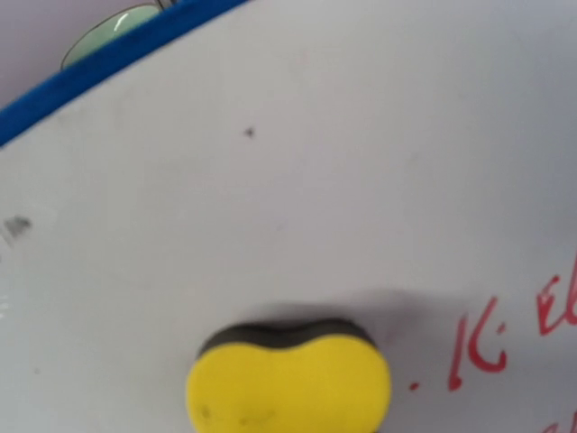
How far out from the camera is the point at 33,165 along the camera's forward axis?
7.6 centimetres

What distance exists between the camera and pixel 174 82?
7.8 centimetres

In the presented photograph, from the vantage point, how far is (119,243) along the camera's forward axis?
8.4cm

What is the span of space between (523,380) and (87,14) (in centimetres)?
64.0

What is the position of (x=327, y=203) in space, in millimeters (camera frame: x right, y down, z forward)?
(9, -3, 91)

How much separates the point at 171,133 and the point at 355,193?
38 millimetres

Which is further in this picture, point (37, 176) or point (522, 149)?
point (522, 149)

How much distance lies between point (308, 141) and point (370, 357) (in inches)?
1.62

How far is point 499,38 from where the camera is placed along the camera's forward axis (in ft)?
0.289

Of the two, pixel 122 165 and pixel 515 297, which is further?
pixel 515 297

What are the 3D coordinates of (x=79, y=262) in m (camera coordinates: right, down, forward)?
(-0.039, 0.009, 0.083)

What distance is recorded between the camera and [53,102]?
0.074 m

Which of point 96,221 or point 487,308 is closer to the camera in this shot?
point 96,221

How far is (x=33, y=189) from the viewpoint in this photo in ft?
0.254

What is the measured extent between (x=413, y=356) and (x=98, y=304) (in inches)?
2.89

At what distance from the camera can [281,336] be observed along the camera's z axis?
0.291ft

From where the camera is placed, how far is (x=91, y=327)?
8.7cm

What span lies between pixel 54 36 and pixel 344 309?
60.4cm

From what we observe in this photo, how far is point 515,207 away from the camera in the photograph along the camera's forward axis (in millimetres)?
101

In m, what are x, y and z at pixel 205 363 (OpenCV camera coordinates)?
(-0.014, 0.025, 0.078)

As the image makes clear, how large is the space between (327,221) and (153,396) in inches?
2.09
